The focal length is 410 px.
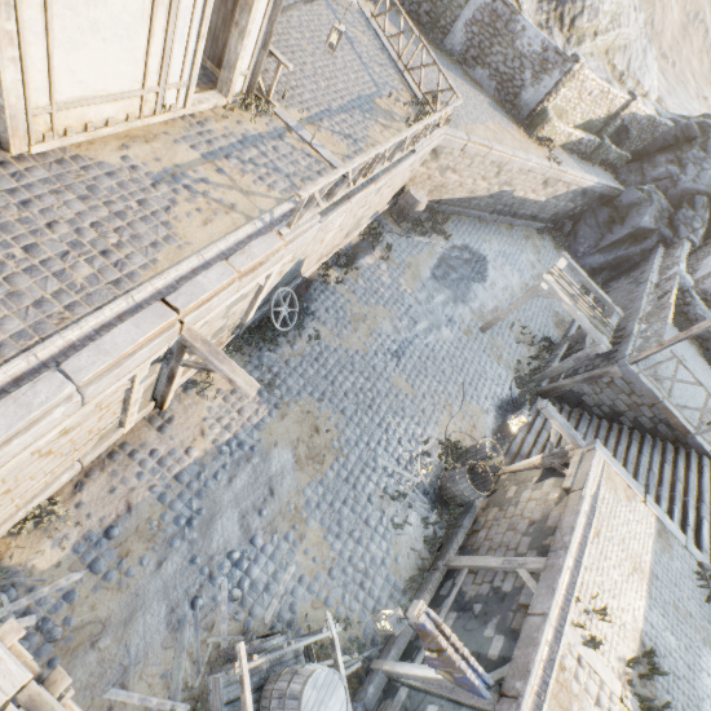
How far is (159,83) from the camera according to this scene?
7595 mm

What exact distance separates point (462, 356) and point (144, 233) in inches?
440

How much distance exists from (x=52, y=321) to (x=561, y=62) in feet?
76.8

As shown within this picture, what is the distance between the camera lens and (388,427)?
457 inches

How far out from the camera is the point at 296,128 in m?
10.6

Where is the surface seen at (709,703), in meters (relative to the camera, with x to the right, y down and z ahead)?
(6.59, 6.53, 7.93)

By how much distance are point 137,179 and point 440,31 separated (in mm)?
20146

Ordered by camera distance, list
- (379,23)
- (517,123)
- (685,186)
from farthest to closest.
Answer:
(685,186), (517,123), (379,23)

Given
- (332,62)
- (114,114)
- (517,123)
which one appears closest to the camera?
(114,114)

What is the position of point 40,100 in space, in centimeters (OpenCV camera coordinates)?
(-466, -376, 597)

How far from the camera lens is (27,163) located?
6264mm

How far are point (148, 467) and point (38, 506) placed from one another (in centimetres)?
181

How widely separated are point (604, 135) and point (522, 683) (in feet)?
90.3

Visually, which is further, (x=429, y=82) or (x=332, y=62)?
(x=429, y=82)

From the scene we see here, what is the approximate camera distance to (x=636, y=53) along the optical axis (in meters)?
29.3

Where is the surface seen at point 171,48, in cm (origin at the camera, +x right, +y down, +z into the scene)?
(-327, -541, 727)

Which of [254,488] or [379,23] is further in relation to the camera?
[379,23]

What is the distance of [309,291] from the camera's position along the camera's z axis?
12706 mm

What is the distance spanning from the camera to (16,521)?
6379mm

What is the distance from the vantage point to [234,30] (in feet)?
28.2

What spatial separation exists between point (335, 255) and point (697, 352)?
15200 millimetres

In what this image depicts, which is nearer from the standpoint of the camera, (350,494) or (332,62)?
(350,494)

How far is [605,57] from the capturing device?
27188 mm
